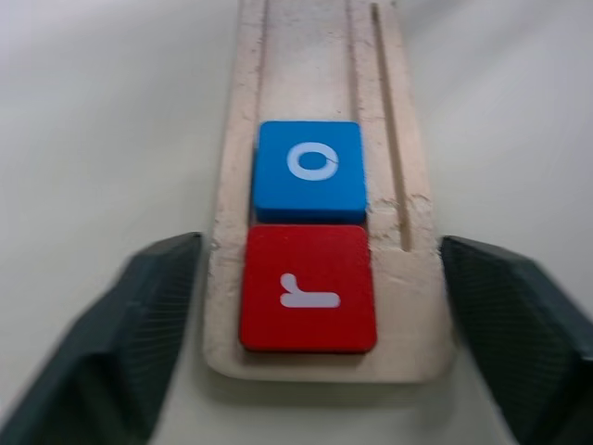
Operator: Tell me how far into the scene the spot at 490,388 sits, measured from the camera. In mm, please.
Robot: Its depth is about 79 mm.
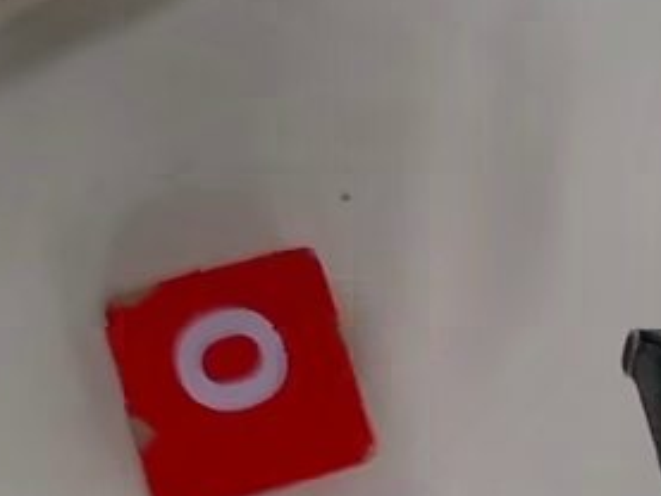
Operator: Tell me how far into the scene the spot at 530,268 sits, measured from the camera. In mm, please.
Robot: Its depth is about 160 mm.
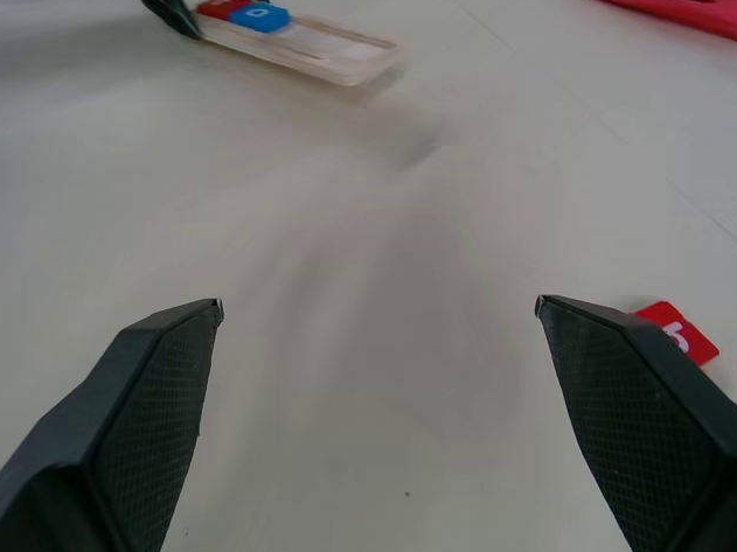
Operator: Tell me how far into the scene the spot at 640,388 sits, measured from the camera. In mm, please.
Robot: Its depth is about 67 mm.
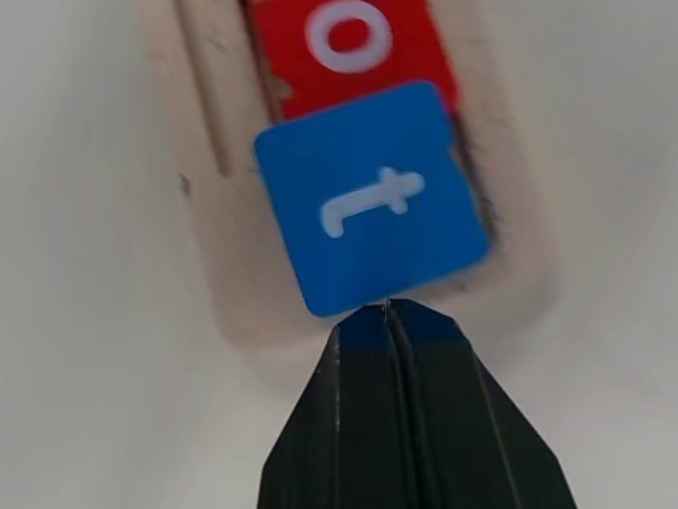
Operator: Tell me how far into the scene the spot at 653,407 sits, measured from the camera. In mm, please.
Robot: Its depth is about 109 mm.
